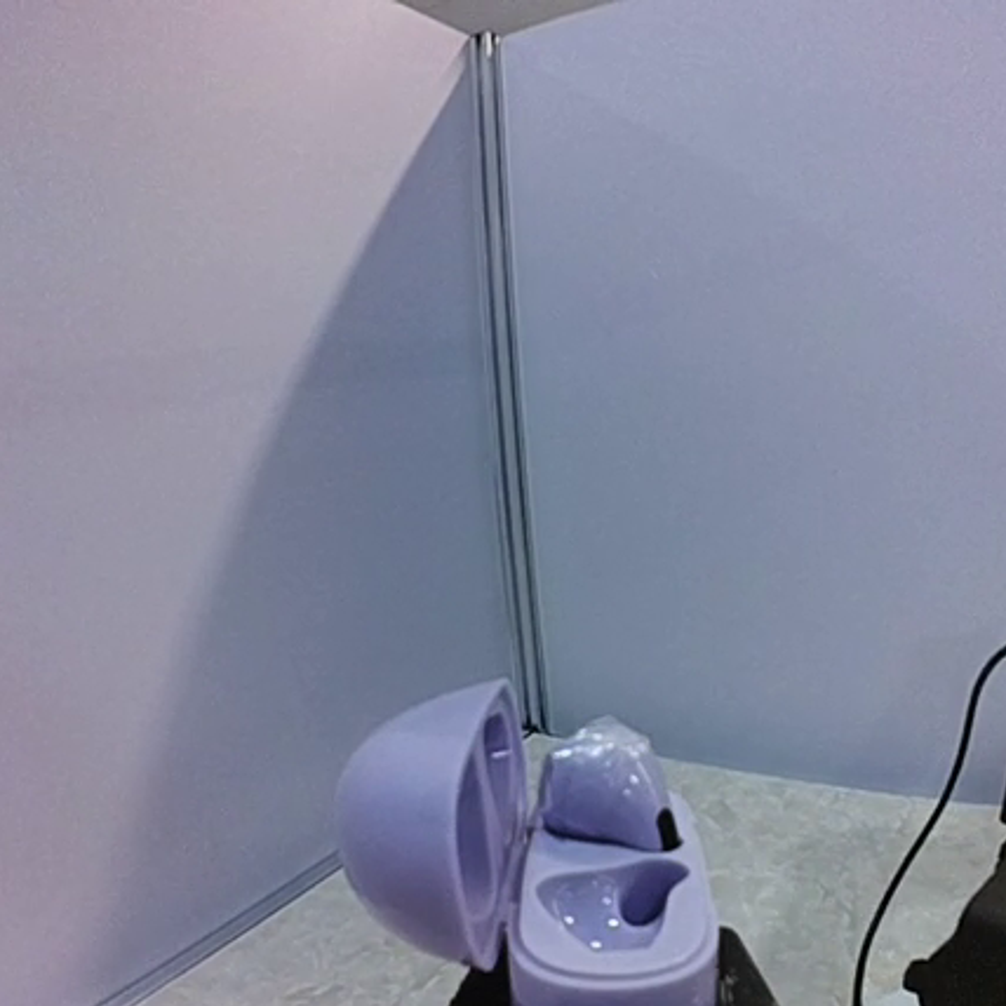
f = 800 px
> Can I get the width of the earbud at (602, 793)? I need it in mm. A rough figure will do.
14 mm
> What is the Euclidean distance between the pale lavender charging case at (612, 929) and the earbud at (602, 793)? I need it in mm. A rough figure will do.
19 mm
